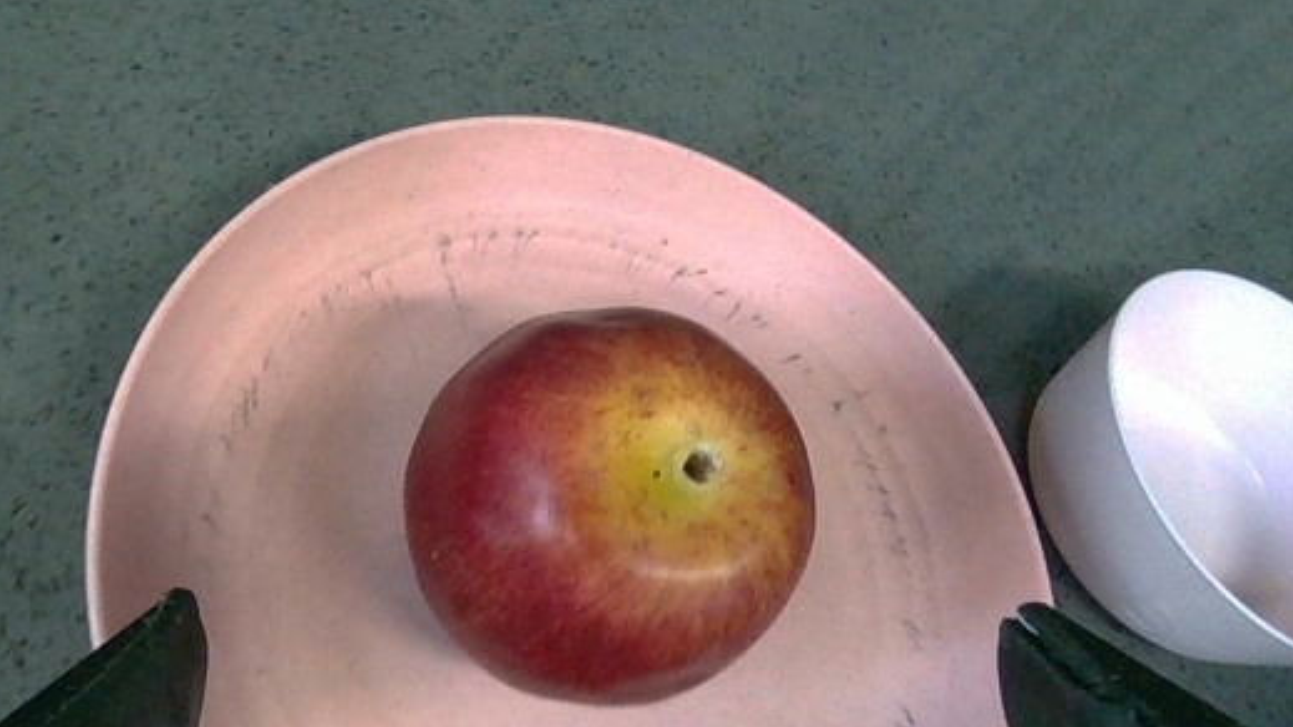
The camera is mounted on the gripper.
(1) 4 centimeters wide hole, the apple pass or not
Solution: No.
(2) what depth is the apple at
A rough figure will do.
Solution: The distance from the camera to the apple comes out to 17 centimeters.
